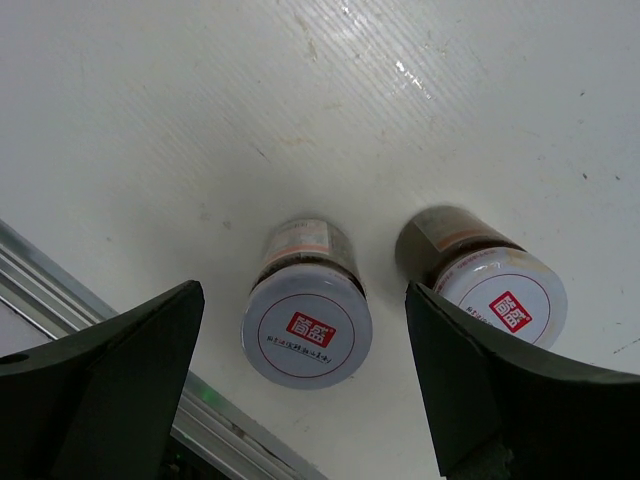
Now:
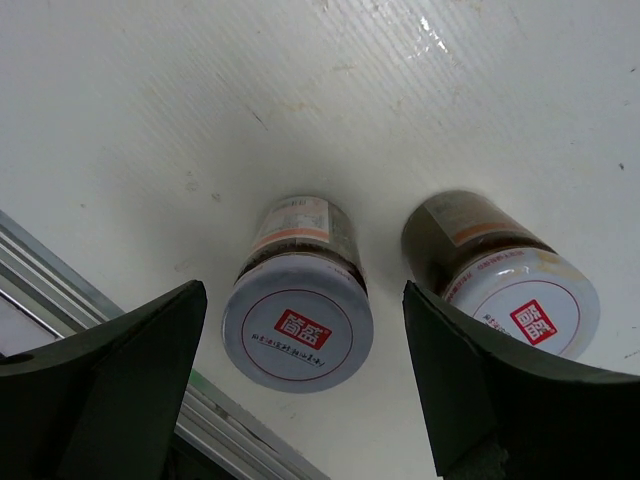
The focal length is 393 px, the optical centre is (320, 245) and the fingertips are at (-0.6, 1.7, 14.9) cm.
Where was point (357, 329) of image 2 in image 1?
[358, 327]
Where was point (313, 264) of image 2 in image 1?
[316, 271]
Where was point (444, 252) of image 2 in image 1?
[430, 258]
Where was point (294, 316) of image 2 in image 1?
[302, 318]
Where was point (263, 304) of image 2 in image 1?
[275, 309]
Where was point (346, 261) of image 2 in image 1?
[345, 270]
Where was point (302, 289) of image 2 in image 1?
[308, 293]
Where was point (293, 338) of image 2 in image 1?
[303, 338]
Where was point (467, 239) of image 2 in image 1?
[449, 245]
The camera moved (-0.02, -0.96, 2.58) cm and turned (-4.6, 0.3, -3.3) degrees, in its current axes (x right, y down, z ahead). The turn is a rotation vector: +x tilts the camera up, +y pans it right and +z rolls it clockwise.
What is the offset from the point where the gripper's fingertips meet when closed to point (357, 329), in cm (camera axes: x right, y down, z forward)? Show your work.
Match in image 1: (358, 327)
Lens distortion: small
Without the rotation = (358, 327) rotated by (4.6, -0.3, 3.3) degrees = (352, 296)
Shift in y = 296 − 329 = -33 px
Pixels from centre = 296 − 245 = 51 px
Depth = (focal length × move down − pixels from centre × move ahead) / shift = (393 × (-0.96) − 51 × 2.58) / (-33) = (-377.28 − 131.58) / (-33) = -508.86 / (-33) = 15.4 cm
Right of the camera = (x − centre x) × depth / focal length = (357 − 320) × 15.4 / 393 = 1.4 cm
Down from the camera = (y − centre y) × depth / focal length = (329 − 245) × 15.4 / 393 = 3.3 cm
From the fingertips = (right, down, depth) − fingertips = (1.4, 3.3, 15.4) − (-0.6, 1.7, 14.9) = (2.0, 1.6, 0.5) cm
Is that point where the fingertips would close? maybe
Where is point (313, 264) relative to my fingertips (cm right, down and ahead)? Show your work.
Match in image 1: (316, 271)
Lens distortion: small
Without the rotation = (316, 271) rotated by (4.6, -0.3, 3.3) degrees = (313, 239)
Shift in y = 239 − 264 = -25 px
Pixels from centre = 239 − 245 = -6 px
Depth = (focal length × move down − pixels from centre × move ahead) / shift = (393 × (-0.96) − (-6) × 2.58) / (-25) = (-377.28 − (-15.48)) / (-25) = -361.8 / (-25) = 14.5 cm
Right of the camera = (x − centre x) × depth / focal length = (313 − 320) × 14.5 / 393 = -0.3 cm
Down from the camera = (y − centre y) × depth / focal length = (264 − 245) × 14.5 / 393 = 0.7 cm
From the fingertips = (right, down, depth) − fingertips = (-0.3, 0.7, 14.5) − (-0.6, 1.7, 14.9) = (0.3, -1.0, -0.4) cm
Is that point where the fingertips would close? yes
